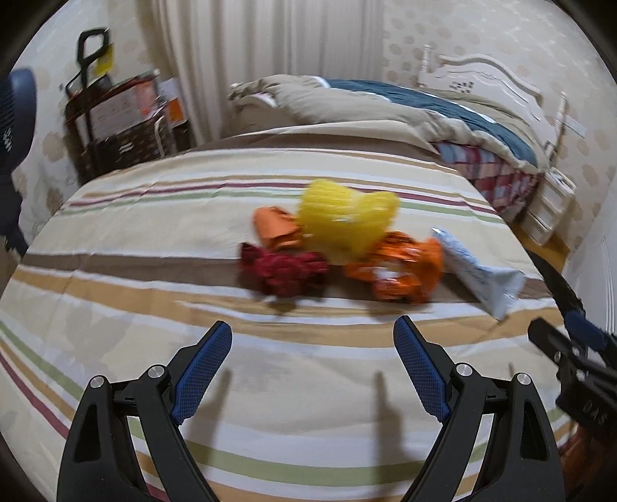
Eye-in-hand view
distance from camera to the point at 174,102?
Roughly 1141 mm from the viewpoint.
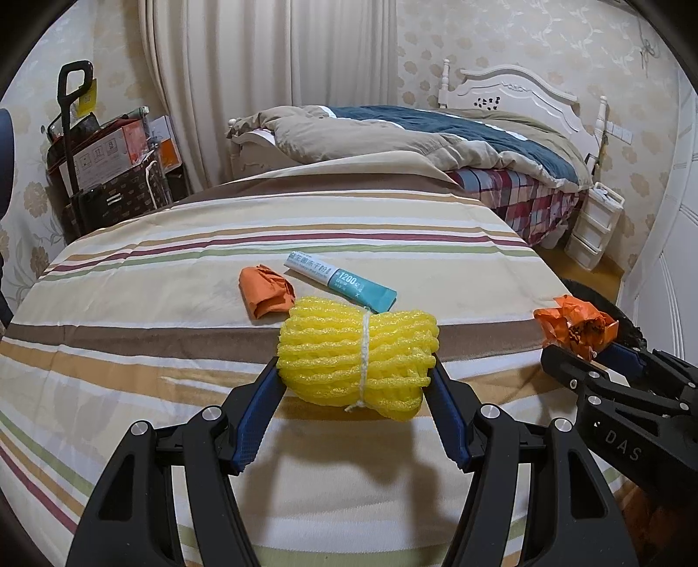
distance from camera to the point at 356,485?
Roughly 106 mm from the viewpoint.
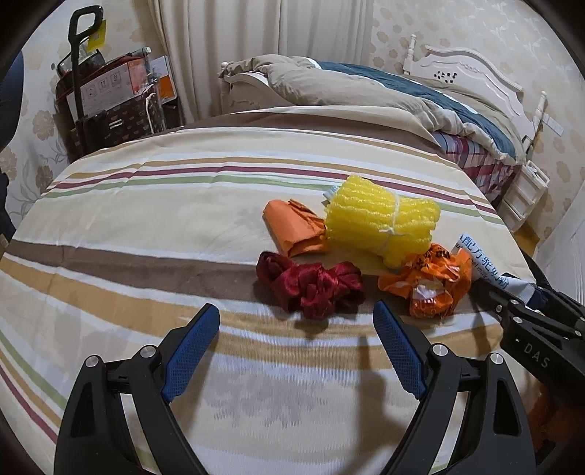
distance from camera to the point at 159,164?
Roughly 235 mm from the viewpoint.
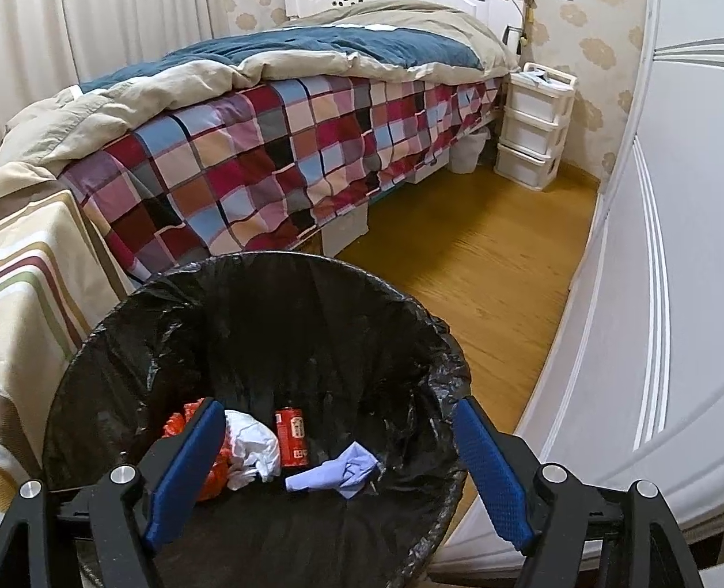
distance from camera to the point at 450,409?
Roughly 176 mm from the viewpoint.
